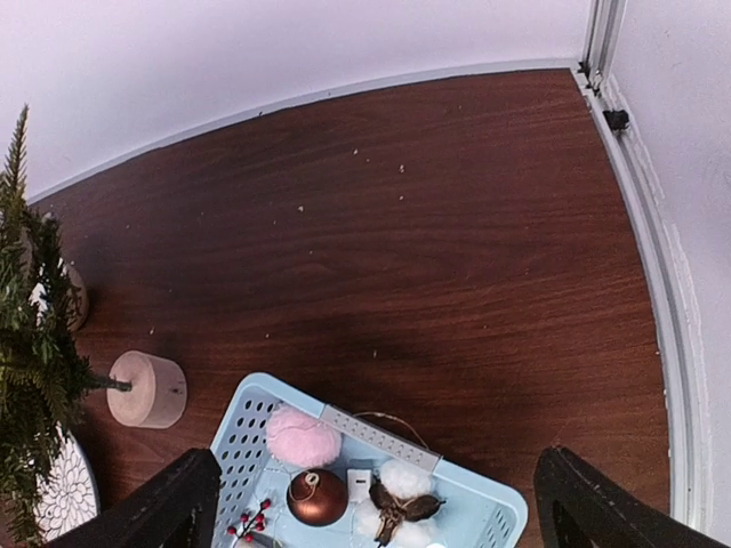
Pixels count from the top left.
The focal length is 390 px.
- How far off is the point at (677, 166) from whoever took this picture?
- ~290 millimetres
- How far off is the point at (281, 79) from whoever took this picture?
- ~460 millimetres
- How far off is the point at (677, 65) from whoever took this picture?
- ~243 millimetres
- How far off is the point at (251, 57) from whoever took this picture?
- ~424 millimetres
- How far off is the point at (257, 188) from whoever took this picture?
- ~427 millimetres
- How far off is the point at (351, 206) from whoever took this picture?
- ~385 millimetres
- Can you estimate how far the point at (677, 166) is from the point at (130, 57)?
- ~655 millimetres
